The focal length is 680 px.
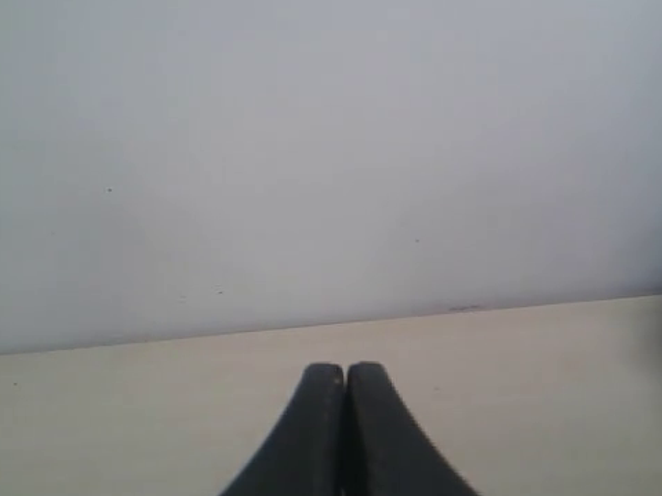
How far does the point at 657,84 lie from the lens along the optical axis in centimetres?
64.6

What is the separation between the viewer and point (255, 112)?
649 mm

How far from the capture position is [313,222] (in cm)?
69.3

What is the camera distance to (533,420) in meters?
0.533

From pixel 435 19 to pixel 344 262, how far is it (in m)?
0.257

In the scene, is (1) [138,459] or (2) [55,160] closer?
(1) [138,459]

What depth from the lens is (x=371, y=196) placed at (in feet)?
2.241

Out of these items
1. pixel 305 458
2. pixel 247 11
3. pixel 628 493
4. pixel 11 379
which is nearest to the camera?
pixel 305 458

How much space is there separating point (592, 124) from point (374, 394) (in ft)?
2.053

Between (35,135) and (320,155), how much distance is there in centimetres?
27.3

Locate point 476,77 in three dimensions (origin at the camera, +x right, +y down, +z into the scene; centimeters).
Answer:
(13.8, -16.2, 64.0)

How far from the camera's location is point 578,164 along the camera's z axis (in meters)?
0.675

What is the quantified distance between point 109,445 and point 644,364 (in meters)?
0.458

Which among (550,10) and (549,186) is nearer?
(550,10)

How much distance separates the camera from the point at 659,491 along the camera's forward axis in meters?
0.452

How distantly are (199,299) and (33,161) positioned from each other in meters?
0.212

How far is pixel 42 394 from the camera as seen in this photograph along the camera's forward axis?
650mm

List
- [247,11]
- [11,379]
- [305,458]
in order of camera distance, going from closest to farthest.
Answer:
1. [305,458]
2. [247,11]
3. [11,379]

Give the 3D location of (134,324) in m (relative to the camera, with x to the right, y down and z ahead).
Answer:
(-0.210, 0.081, 0.735)

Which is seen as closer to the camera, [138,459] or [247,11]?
[138,459]

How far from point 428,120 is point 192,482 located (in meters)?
0.384

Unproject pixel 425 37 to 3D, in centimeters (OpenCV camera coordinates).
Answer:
(8.8, -19.5, 62.5)

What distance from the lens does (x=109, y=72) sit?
63.3 centimetres
